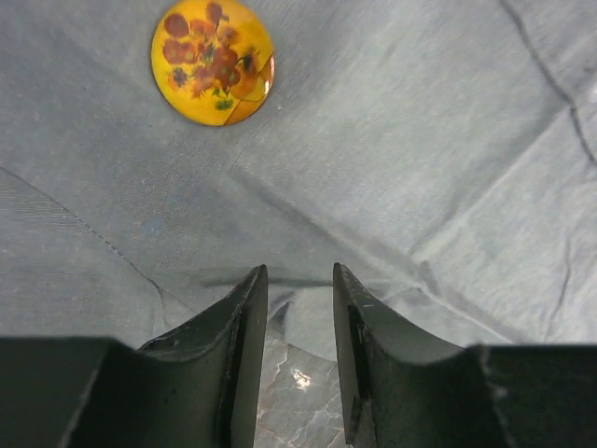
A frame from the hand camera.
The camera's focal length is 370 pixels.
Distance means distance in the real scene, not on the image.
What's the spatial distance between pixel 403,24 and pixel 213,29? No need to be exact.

0.07 metres.

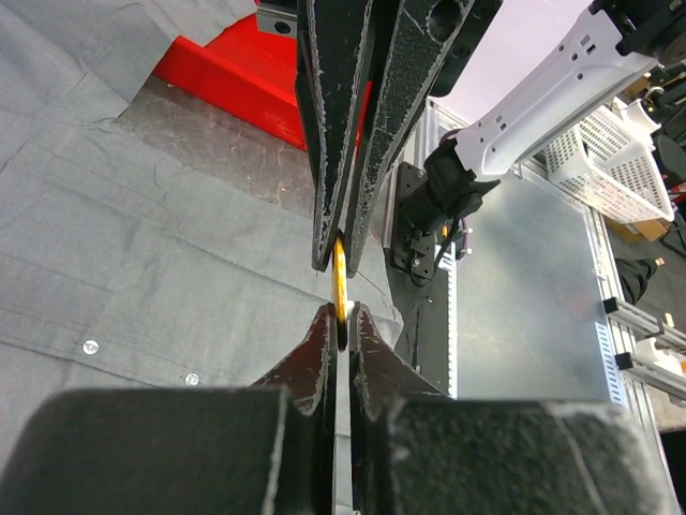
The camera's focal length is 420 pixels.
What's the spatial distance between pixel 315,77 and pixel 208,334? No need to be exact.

0.34 metres.

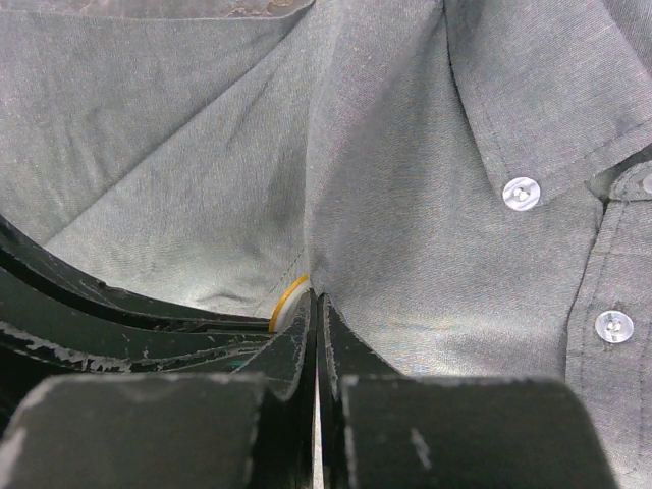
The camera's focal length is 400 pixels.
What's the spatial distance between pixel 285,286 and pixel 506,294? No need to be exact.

0.12 metres.

